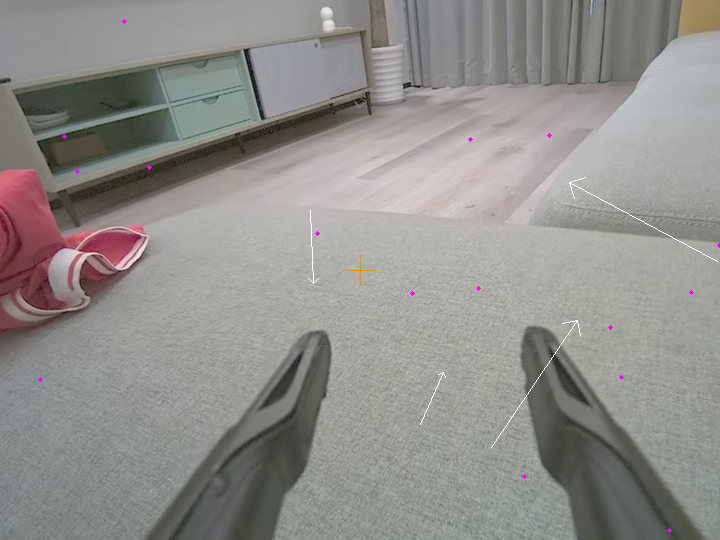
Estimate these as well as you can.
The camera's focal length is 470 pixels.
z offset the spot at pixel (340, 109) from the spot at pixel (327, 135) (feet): 2.1
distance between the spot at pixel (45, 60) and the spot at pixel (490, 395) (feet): 7.9
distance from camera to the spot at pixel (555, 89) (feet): 10.2
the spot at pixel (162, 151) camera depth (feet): 6.8
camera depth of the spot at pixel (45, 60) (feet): 6.7
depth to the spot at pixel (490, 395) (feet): 0.7
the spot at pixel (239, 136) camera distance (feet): 8.6
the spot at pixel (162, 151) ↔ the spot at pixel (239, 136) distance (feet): 2.0
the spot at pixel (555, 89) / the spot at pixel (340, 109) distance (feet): 4.8
